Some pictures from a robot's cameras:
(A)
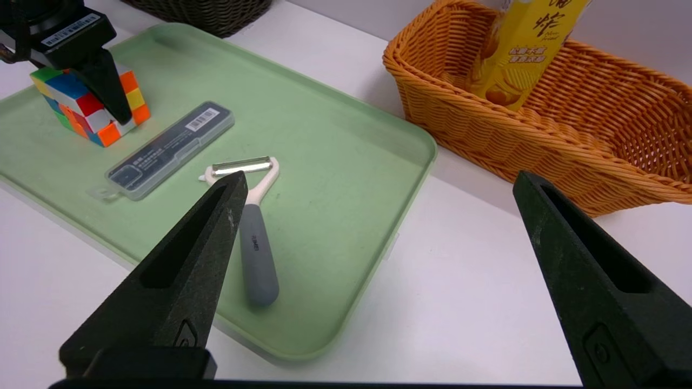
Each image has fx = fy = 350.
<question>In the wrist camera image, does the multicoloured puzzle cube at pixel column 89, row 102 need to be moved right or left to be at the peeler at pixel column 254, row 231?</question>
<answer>right</answer>
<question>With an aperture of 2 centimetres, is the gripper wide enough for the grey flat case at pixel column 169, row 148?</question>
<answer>No.</answer>
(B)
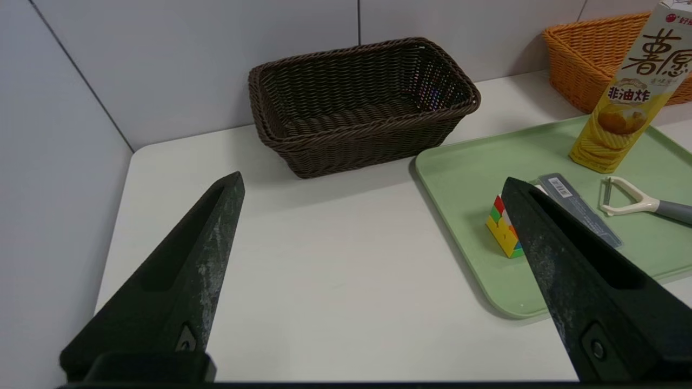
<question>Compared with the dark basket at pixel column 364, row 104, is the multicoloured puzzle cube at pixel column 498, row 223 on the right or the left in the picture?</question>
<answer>right</answer>
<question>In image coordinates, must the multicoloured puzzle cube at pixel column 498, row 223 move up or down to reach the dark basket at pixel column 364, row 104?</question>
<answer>up</answer>
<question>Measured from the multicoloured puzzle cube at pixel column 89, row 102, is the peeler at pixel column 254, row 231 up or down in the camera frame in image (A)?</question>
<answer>down</answer>
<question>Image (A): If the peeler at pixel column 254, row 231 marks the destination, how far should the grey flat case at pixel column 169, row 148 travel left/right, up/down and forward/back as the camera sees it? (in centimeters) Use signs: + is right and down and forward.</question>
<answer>+8.8, +7.0, -4.5</answer>
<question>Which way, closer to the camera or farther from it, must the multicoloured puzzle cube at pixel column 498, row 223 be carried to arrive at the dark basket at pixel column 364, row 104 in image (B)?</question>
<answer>farther</answer>
